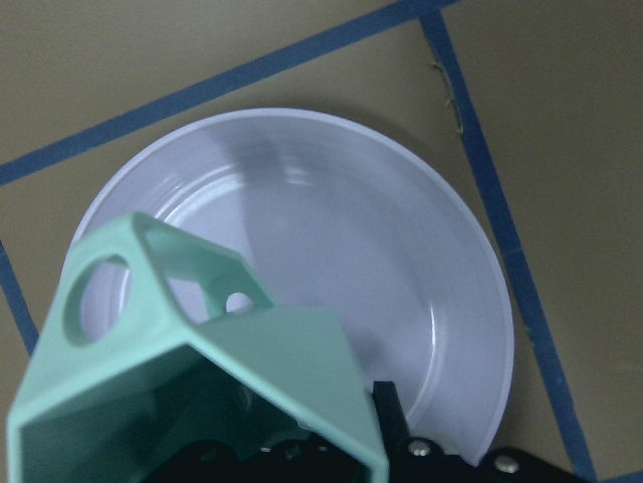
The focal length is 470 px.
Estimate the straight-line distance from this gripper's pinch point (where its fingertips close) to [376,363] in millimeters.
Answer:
61

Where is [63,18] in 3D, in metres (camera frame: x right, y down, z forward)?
(-0.126, -0.108, 0.224)

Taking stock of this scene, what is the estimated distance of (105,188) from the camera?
8.02 inches

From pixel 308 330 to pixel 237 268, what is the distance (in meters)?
0.05

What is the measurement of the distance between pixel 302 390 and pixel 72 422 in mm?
57

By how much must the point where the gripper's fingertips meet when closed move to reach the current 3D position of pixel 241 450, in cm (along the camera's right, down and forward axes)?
(-4.4, 2.0, 1.5)

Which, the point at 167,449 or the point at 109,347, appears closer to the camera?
the point at 109,347

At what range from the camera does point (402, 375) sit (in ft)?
0.72

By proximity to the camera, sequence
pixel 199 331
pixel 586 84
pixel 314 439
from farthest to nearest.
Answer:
pixel 586 84, pixel 314 439, pixel 199 331

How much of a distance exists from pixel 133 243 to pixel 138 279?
0.040ft

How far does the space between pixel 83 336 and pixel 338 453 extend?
2.67 inches

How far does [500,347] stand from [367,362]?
2.38 inches

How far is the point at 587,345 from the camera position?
21.4 cm

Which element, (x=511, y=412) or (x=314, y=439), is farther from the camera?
(x=511, y=412)

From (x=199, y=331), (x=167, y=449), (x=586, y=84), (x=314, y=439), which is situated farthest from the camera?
(x=586, y=84)

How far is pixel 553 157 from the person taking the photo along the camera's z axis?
0.21 metres

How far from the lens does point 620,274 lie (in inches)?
8.25

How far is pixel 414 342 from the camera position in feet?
0.71

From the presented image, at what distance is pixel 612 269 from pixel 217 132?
18.6 cm

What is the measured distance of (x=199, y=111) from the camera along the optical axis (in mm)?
222

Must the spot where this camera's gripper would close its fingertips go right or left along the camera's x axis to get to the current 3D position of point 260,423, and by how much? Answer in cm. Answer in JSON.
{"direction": "left", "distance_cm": 3.8}

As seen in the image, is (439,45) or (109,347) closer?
(109,347)

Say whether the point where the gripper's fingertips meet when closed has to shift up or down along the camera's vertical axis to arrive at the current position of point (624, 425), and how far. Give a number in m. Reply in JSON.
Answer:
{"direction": "down", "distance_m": 0.027}

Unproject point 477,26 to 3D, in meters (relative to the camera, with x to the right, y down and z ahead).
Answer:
(0.068, -0.096, 0.206)

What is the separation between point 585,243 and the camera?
0.688 ft

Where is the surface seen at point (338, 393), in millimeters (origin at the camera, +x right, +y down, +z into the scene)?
(4, 39, 121)

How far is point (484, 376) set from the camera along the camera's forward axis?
20.3 cm
